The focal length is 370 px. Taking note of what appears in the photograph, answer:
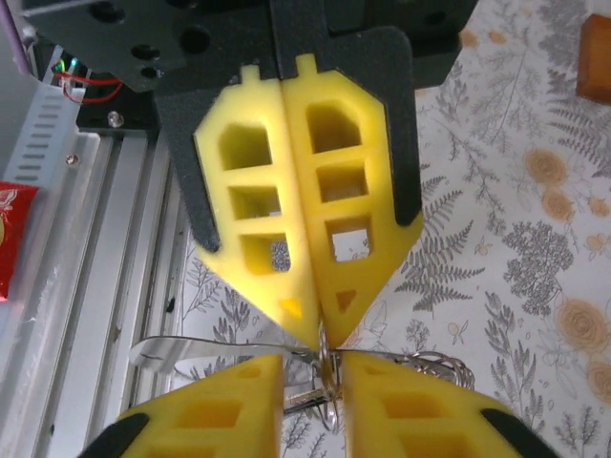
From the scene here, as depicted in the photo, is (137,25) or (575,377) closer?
(137,25)

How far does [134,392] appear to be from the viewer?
0.248m

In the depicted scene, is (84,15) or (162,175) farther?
(162,175)

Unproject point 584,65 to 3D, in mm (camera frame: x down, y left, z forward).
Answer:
(-176, -297, 396)

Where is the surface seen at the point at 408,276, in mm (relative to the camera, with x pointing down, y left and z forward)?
(37, -79, 293)

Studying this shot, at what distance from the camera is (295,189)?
7.9cm

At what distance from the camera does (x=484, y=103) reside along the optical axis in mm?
377

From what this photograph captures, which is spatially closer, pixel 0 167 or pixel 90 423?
pixel 90 423

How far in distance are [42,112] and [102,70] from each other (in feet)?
1.029

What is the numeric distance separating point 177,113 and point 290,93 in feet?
0.080

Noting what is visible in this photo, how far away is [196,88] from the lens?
0.077 metres

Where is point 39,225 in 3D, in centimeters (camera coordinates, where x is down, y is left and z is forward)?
(-0.2, 20.9, 28.6)

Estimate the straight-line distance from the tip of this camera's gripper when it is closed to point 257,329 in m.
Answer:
0.183

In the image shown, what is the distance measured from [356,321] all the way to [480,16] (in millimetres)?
481

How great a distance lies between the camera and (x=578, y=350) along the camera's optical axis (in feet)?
0.912

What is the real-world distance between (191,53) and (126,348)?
0.238 meters

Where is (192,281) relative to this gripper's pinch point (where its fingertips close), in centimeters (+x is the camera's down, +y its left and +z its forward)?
(0.5, 8.8, 18.7)

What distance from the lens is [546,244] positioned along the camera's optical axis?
31.4cm

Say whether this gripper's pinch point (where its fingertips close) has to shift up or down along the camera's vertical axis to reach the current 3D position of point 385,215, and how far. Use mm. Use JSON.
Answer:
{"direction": "up", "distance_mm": 39}

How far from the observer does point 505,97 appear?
38.2 cm

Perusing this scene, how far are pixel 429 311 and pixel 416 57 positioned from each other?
0.217 metres

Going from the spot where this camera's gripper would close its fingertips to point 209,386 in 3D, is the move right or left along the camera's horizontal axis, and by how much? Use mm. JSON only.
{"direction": "left", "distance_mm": 21}

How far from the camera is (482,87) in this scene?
0.386 m

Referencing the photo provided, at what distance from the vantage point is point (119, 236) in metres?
0.291

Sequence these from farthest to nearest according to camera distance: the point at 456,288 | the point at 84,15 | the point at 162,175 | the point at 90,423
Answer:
1. the point at 162,175
2. the point at 456,288
3. the point at 90,423
4. the point at 84,15

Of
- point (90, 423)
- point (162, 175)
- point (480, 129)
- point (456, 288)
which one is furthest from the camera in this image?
point (480, 129)

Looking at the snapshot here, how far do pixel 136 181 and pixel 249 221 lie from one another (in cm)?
26.8
